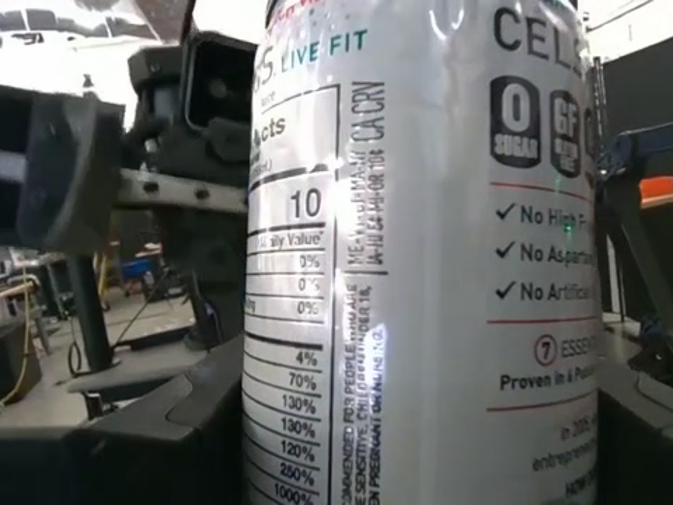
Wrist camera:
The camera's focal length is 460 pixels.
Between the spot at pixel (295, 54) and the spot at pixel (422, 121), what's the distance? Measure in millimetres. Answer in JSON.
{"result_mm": 22}

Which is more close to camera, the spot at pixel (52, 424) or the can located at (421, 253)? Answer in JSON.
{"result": "can located at (421, 253)"}

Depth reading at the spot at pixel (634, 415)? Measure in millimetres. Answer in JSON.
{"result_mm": 59}

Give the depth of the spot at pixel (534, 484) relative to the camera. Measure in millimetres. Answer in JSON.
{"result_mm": 54}

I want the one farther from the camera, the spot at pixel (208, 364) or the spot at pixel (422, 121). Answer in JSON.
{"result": "spot at pixel (208, 364)"}

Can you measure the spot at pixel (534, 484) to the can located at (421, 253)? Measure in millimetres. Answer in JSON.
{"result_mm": 32}

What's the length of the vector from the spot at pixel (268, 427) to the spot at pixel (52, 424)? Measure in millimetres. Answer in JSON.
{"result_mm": 3827}

